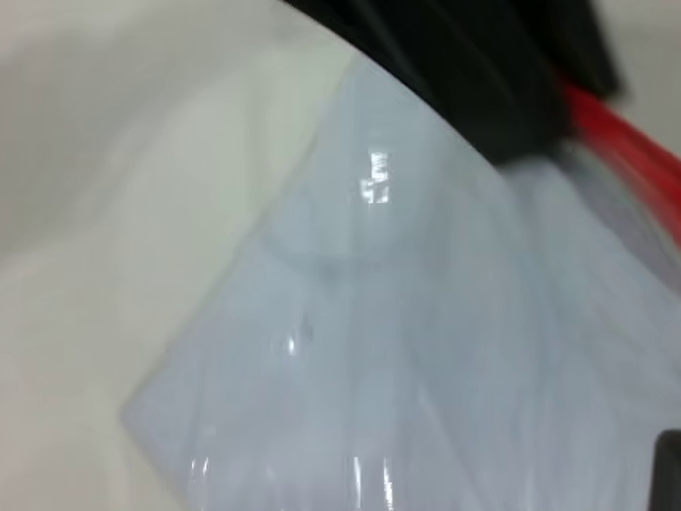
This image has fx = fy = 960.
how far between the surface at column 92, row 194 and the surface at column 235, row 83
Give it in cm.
Best guess: 8.6 cm.

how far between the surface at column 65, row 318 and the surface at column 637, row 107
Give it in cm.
Best guess: 25.8 cm.

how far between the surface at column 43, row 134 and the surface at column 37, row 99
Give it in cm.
Best guess: 2.1 cm.

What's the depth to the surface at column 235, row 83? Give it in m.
That's 0.424 m.

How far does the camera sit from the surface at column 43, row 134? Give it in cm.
About 47.4 cm.

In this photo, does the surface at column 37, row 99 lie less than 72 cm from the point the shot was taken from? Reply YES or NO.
YES

